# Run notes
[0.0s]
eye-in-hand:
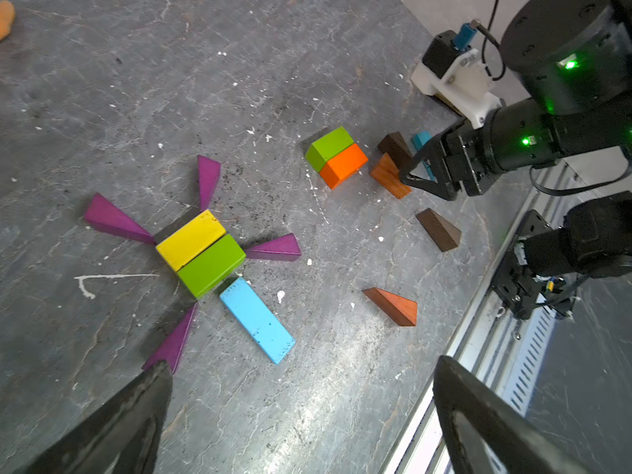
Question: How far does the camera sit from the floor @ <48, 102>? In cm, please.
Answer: About 26.4 centimetres.

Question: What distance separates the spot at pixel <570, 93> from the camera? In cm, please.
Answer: About 18.1 centimetres.

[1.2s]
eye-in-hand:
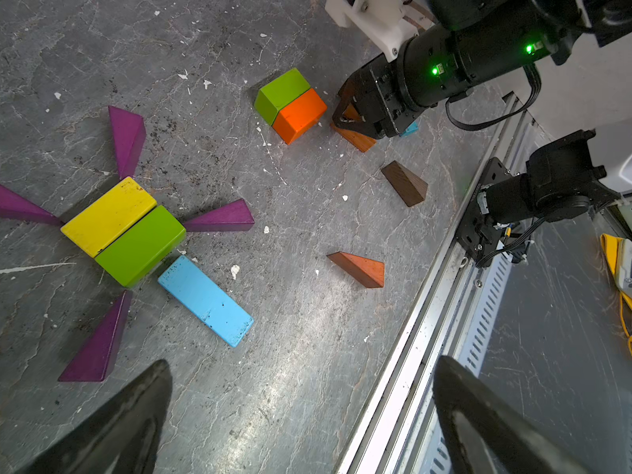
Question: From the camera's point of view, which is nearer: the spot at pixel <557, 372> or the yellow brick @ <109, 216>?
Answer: The yellow brick @ <109, 216>.

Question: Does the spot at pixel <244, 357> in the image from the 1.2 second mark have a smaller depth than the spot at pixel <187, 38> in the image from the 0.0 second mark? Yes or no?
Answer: Yes.

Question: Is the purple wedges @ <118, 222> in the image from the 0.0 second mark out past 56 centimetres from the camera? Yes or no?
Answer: No.

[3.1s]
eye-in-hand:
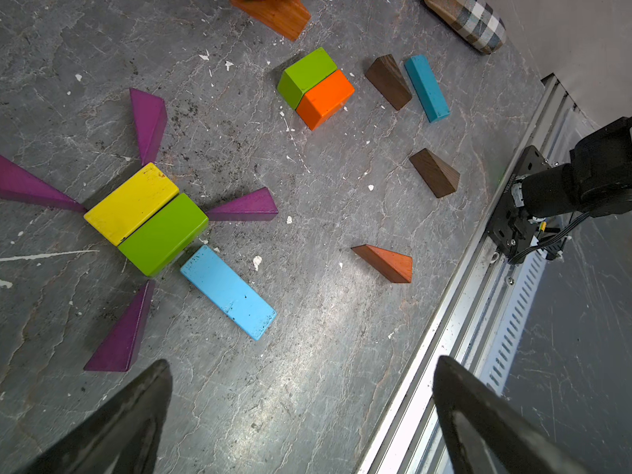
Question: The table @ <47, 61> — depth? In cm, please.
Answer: About 20.4 centimetres.

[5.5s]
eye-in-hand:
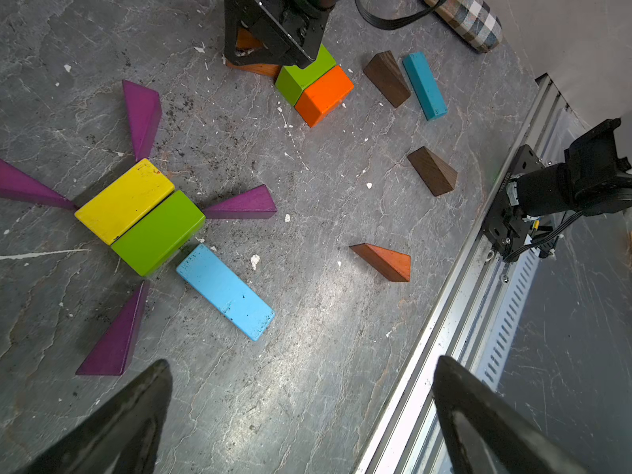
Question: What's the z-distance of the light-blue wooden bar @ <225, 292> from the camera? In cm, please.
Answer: About 21.6 centimetres.

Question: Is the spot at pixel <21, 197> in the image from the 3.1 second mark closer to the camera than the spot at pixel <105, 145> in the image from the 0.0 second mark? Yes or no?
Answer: Yes.

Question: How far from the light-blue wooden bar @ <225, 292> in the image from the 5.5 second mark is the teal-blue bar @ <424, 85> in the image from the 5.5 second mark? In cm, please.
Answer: About 35.5 centimetres.

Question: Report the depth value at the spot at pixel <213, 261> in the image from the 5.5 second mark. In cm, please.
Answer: About 21.5 centimetres.

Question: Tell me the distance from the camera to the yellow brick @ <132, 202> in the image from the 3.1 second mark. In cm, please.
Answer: About 19.0 centimetres.

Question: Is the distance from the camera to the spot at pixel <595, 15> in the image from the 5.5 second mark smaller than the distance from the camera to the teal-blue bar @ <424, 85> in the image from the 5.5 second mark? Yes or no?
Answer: No.

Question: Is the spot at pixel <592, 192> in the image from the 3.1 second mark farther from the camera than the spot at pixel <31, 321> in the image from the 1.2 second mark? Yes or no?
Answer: Yes.

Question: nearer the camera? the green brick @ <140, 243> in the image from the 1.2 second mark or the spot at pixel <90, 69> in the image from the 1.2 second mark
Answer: The green brick @ <140, 243> in the image from the 1.2 second mark.

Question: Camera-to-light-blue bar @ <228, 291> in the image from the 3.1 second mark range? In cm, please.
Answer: About 22.2 centimetres.

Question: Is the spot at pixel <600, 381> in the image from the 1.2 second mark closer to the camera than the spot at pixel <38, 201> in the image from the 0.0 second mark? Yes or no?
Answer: No.

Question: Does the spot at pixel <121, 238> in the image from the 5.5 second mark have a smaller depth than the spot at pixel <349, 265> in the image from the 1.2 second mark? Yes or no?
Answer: Yes.

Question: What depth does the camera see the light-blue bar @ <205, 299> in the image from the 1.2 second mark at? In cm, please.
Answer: About 22.7 centimetres.

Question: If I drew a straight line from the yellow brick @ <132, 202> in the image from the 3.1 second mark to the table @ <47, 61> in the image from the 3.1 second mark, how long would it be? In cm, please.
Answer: About 14.4 centimetres.

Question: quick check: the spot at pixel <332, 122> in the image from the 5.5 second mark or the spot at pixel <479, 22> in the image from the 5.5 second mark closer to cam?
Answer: The spot at pixel <332, 122> in the image from the 5.5 second mark.

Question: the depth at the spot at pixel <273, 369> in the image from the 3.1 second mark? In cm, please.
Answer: About 24.1 centimetres.

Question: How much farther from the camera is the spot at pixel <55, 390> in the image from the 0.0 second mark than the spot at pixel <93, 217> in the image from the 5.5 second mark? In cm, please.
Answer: 3.6 centimetres.

